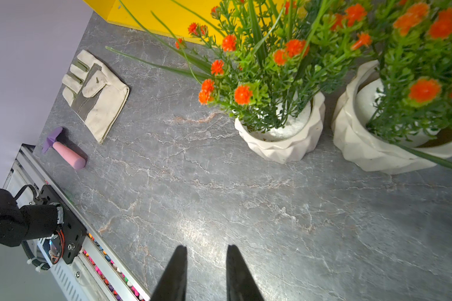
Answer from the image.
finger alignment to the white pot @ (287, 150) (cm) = right: 8 and up: 0
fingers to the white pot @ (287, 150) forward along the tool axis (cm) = 11
